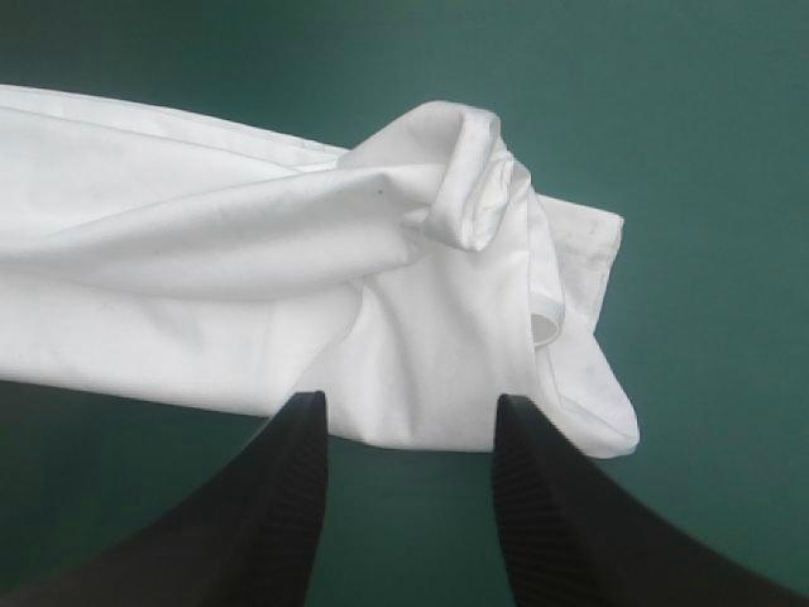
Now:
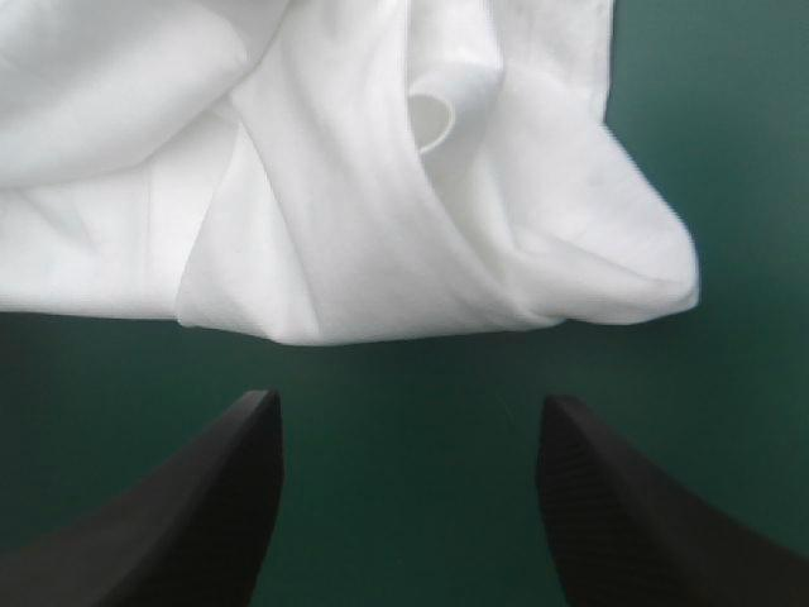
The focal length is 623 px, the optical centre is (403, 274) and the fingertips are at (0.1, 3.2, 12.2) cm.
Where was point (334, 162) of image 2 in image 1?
[468, 337]
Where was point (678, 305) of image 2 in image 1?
[628, 450]
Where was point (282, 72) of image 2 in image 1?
[430, 274]
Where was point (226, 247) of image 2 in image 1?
[345, 372]
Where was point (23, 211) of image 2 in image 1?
[132, 311]
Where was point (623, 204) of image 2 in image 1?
[602, 386]
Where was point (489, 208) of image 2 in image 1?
[547, 378]
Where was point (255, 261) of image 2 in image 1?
[364, 384]
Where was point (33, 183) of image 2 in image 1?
[162, 294]
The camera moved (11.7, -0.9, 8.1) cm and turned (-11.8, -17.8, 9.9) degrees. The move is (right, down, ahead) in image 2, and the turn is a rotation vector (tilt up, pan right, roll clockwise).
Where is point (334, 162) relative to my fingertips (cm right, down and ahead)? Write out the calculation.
Match in image 1: (468, 337)
Lens distortion: small
With the camera's turn undone = (468, 337) rotated by (11.8, 17.8, -9.9) degrees = (677, 176)
Shift in x = 677 − 334 = 343 px
Pixels from centre = 677 − 403 = 274 px
Depth = (focal length × move right − pixels from centre × move ahead) ÷ shift = (623 × 11.7 − 274 × 8.1) ÷ 343 = (7289.1 − 2219.4) ÷ 343 = 5069.7 ÷ 343 = 14.8 cm
Right of the camera = (x − centre x) × depth ÷ focal length = (334 − 403) × 14.8 ÷ 623 = -1.6 cm
Down from the camera = (y − centre y) × depth ÷ focal length = (162 − 274) × 14.8 ÷ 623 = -2.7 cm
From the fingertips = (right, down, depth) − fingertips = (-1.6, -2.7, 14.8) − (0.1, 3.2, 12.2) = (-1.7, -5.9, 2.6) cm
Between the fingers? no
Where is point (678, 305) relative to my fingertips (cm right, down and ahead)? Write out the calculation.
Match in image 1: (628, 450)
Lens distortion: small
With the camera's turn undone = (628, 450) rotated by (11.8, 17.8, -9.9) degrees = (892, 271)
Shift in x = 892 − 678 = 214 px
Pixels from centre = 892 − 403 = 489 px
Depth = (focal length × move right − pixels from centre × move ahead) ÷ shift = (623 × 11.7 − 489 × 8.1) ÷ 214 = (7289.1 − 3960.9) ÷ 214 = 3328.2 ÷ 214 = 15.6 cm
Right of the camera = (x − centre x) × depth ÷ focal length = (678 − 403) × 15.6 ÷ 623 = 6.9 cm
Down from the camera = (y − centre y) × depth ÷ focal length = (305 − 274) × 15.6 ÷ 623 = 0.8 cm
From the fingertips = (right, down, depth) − fingertips = (6.9, 0.8, 15.6) − (0.1, 3.2, 12.2) = (6.8, -2.4, 3.4) cm
Between the fingers? no
